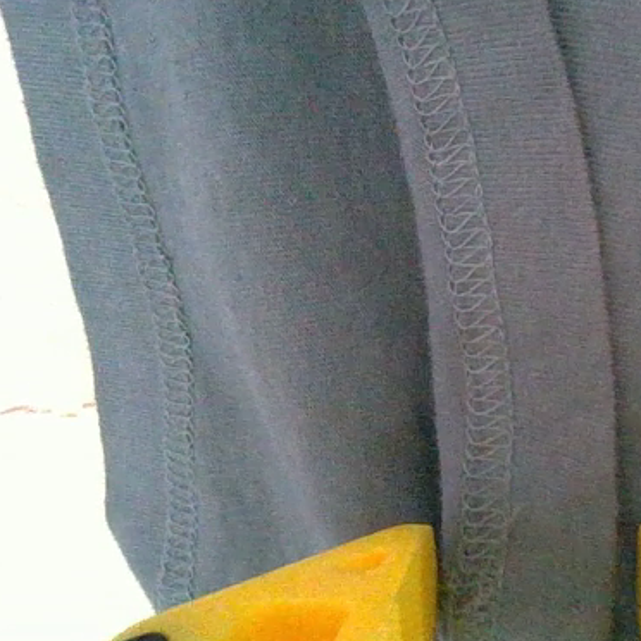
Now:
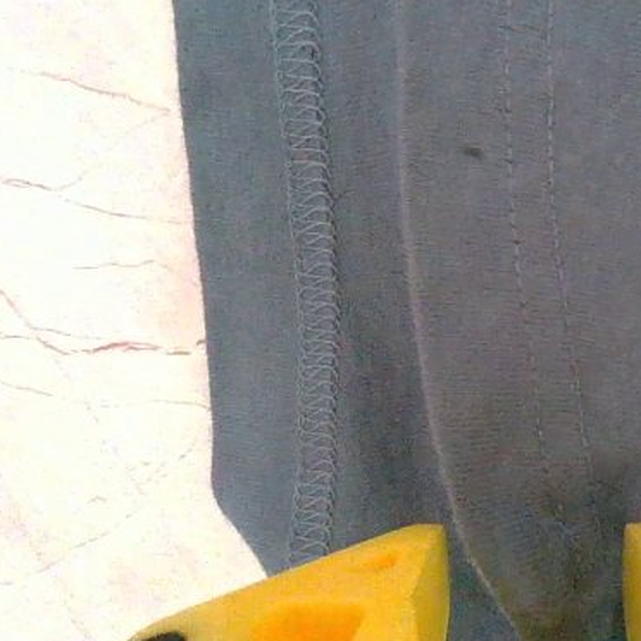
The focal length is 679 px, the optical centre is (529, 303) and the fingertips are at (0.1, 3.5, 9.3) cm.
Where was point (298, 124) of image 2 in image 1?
[126, 192]
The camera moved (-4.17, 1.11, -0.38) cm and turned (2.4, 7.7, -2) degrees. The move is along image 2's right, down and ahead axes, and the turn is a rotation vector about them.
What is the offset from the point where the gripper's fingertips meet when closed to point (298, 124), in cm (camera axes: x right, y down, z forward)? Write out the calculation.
Match in image 1: (126, 192)
Lens distortion: small
Corrected for the turn = (126, 192) rotated by (-2.4, -7.7, 2) degrees = (-1, 195)
Disparity in x = -1 - 298 = -299 px
Pixels from centre = -1 - 529 = -530 px
Depth = (focal length * move right - pixels from centre * move ahead) / disparity = (679 * (-4.17) - (-530) * (-0.38)) / (-299) = (-2831.43 - 201.4) / (-299) = -3032.83 / (-299) = 10.1 cm
Right of the camera = (x - centre x) * depth / focal length = (298 - 529) * 10.1 / 679 = -3.4 cm
Down from the camera = (y - centre y) * depth / focal length = (124 - 303) * 10.1 / 679 = -2.7 cm
Offset = (right, down, depth) - fingertips = (-3.4, -2.7, 10.1) - (0.1, 3.5, 9.3) = (-3.5, -6.2, 0.8) cm
Would closing now pinch that exact spot? no
